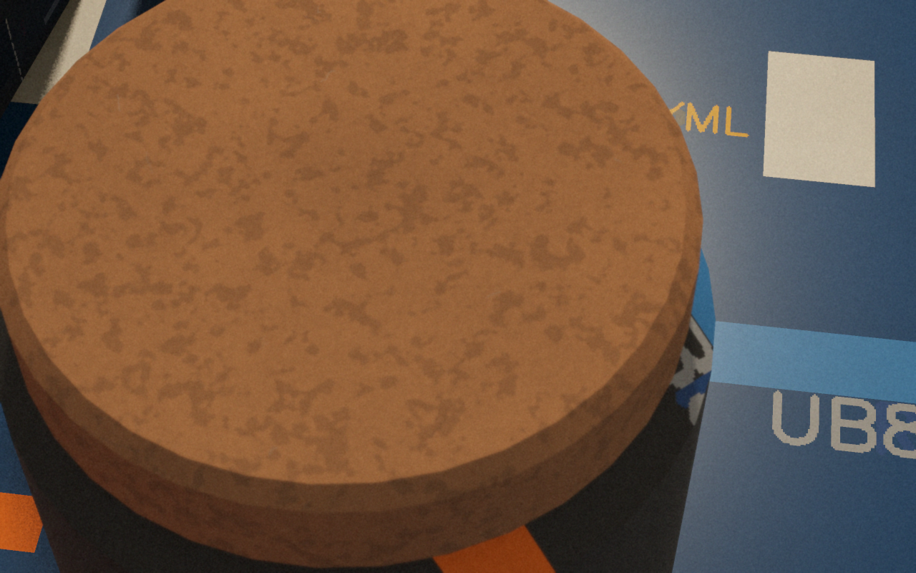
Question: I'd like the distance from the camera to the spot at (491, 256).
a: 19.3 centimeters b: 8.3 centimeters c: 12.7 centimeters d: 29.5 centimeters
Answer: a

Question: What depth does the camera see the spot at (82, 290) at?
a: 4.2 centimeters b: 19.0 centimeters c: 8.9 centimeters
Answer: b

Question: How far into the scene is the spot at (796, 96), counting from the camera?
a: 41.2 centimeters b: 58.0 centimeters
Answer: a

